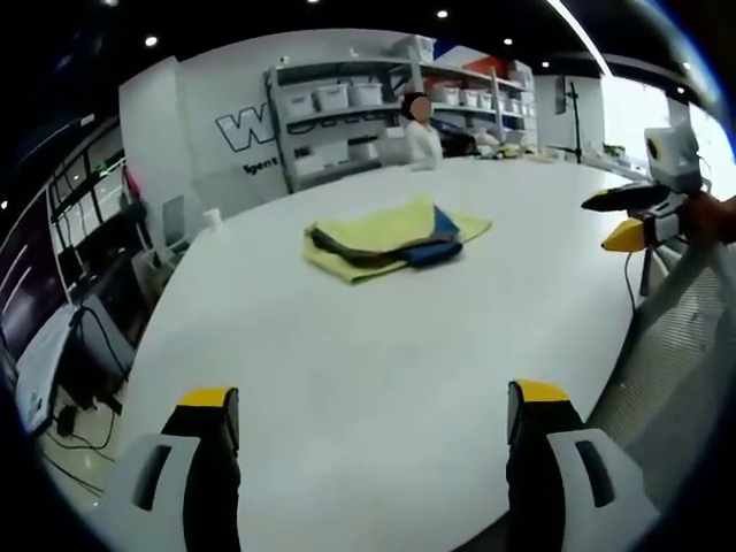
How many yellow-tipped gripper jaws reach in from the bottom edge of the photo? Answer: There are two yellow-tipped jaws at the bottom edge.
What distance is the folded garment at (391,239) from the camera at, in cm? Roughly is fine. Answer: ~44 cm.
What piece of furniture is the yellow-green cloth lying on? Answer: Table
How far from the folded garment at (391,239) is the white table at (345,357), in cm? Roughly is fine. Answer: ~26 cm.
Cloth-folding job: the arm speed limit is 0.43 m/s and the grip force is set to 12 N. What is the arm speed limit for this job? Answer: The arm speed limit is 0.43 m/s.
Is pixel (368,132) nearer the camera than the white table at (345,357) is? True or false? Answer: False.
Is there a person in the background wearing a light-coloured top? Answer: Yes, a person in a light-coloured top is in the background.
